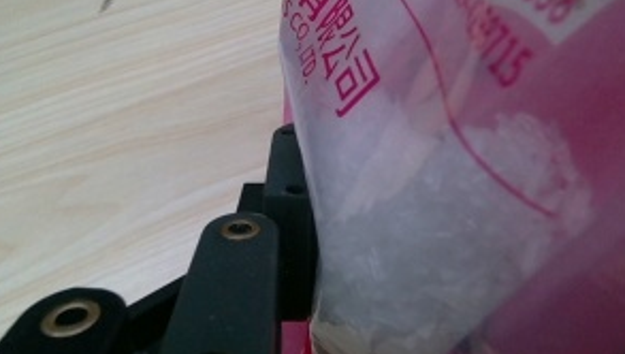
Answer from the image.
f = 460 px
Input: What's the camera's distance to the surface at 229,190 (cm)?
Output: 18.0 centimetres
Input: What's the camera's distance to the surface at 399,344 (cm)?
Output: 7.0 centimetres
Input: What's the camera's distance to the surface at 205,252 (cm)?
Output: 7.3 centimetres
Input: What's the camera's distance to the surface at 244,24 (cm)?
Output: 23.7 centimetres
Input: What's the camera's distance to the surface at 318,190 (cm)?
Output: 8.9 centimetres
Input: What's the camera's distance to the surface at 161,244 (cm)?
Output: 17.1 centimetres
